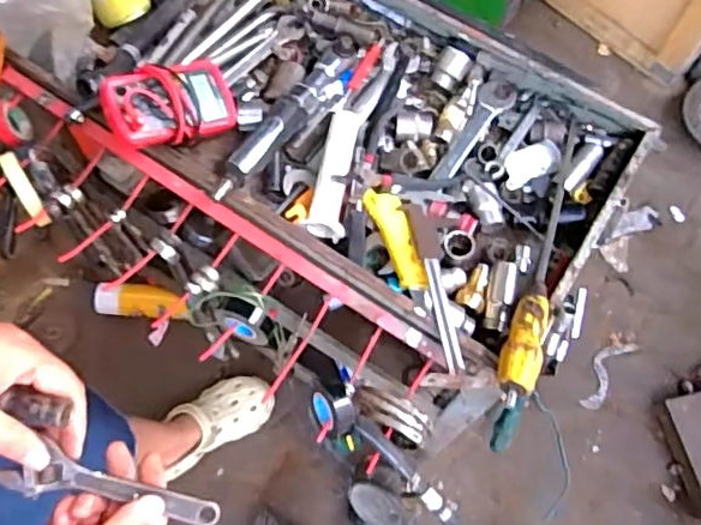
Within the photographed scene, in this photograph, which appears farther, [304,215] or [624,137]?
[624,137]

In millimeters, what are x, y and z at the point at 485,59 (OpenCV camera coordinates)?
(161, -243, 794)

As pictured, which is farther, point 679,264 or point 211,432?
point 679,264

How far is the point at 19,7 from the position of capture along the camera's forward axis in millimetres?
676

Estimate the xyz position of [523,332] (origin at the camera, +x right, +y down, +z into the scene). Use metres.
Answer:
(0.158, 0.064, 0.605)

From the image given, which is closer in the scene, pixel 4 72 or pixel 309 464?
pixel 4 72

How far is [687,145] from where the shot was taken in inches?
61.95

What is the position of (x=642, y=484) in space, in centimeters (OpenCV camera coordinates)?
(56.5, 43.1, 127.9)

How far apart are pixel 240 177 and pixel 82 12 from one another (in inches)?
10.81

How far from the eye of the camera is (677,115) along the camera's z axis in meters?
1.62

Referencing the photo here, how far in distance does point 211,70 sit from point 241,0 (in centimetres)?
15.7

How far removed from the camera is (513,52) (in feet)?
2.52

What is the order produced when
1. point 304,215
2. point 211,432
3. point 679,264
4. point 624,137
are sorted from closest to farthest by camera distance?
point 304,215 → point 624,137 → point 211,432 → point 679,264

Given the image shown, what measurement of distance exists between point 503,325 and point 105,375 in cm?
94.7

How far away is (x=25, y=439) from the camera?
1.328 feet

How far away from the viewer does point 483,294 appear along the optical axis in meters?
0.69

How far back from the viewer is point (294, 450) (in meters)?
1.27

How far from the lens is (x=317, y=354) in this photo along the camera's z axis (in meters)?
0.95

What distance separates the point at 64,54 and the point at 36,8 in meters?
0.10

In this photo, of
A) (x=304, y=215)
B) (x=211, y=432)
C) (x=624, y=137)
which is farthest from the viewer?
(x=211, y=432)

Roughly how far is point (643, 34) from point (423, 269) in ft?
4.03

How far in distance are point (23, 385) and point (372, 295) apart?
33.8 cm

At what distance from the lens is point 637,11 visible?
1.55m
